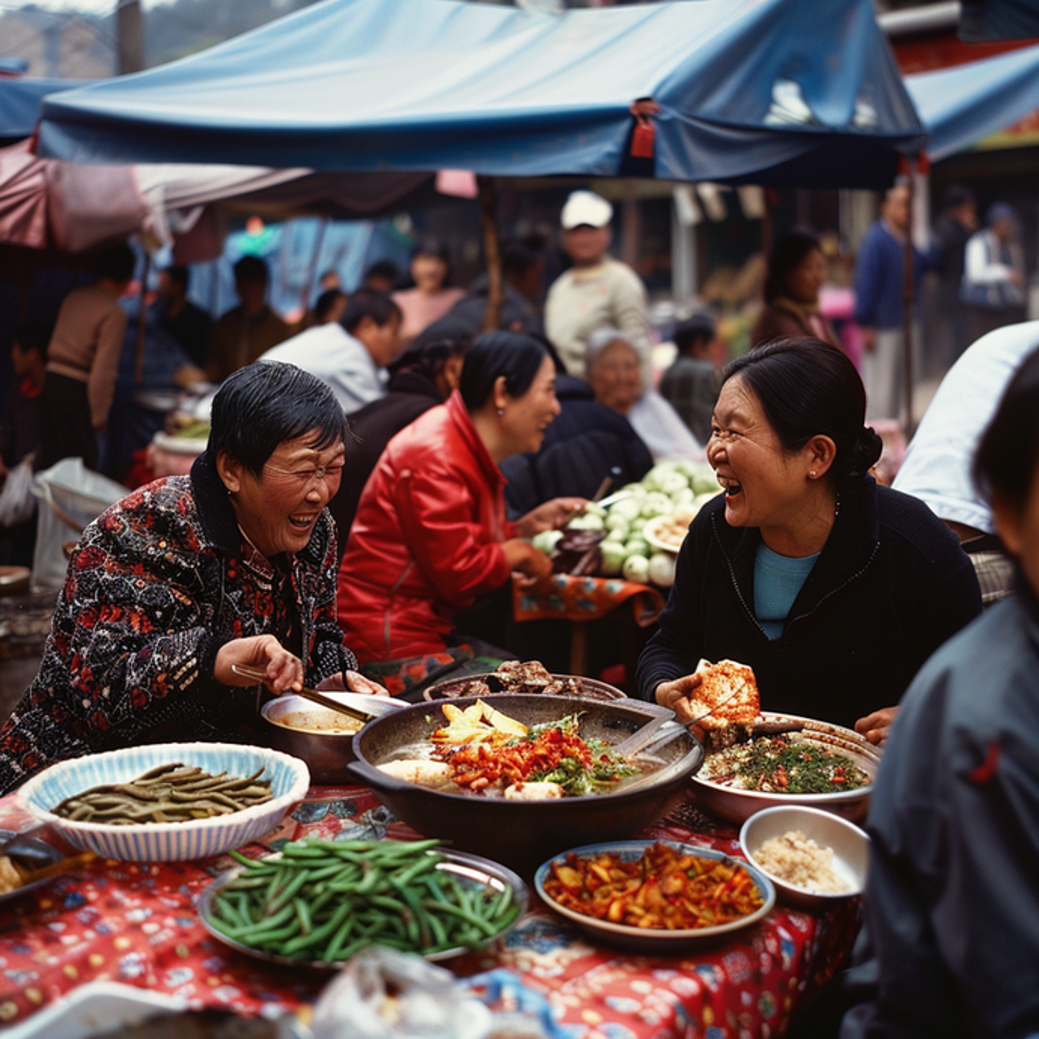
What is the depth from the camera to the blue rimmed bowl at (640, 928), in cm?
168.2
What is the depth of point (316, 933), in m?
1.593
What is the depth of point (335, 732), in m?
2.447
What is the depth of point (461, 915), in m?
1.647
